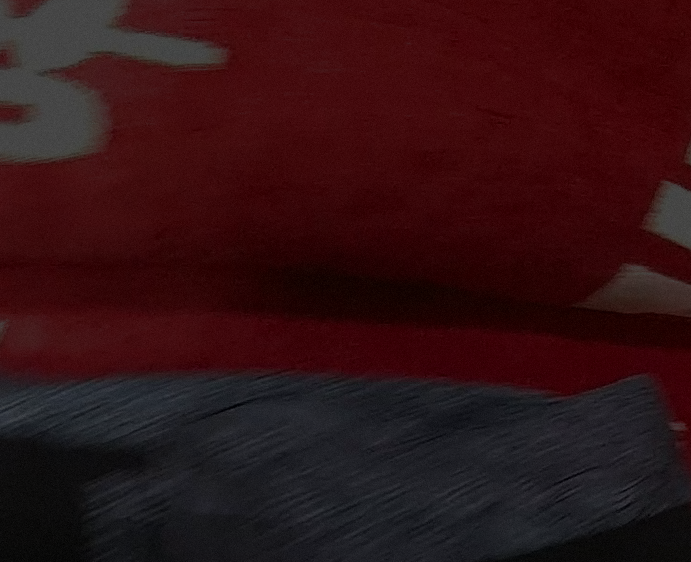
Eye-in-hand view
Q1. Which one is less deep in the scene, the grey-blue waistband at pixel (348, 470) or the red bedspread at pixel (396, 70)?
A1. the red bedspread

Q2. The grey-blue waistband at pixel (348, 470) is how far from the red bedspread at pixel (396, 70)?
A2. approx. 12.6 centimetres

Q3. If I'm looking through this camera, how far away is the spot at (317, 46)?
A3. approx. 14.6 centimetres

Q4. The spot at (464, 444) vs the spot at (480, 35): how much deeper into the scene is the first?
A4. approx. 5.3 centimetres

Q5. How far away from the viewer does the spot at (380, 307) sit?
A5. approx. 24.1 centimetres

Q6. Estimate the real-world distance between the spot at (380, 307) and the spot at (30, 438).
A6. approx. 14.5 centimetres

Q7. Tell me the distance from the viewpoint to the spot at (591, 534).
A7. approx. 18.7 centimetres

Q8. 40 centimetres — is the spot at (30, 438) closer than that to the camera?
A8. yes

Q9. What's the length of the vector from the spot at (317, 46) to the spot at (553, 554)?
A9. approx. 17.7 centimetres

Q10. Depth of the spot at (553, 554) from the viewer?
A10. approx. 18.1 centimetres

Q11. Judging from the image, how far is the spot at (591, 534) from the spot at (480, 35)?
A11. approx. 16.9 centimetres

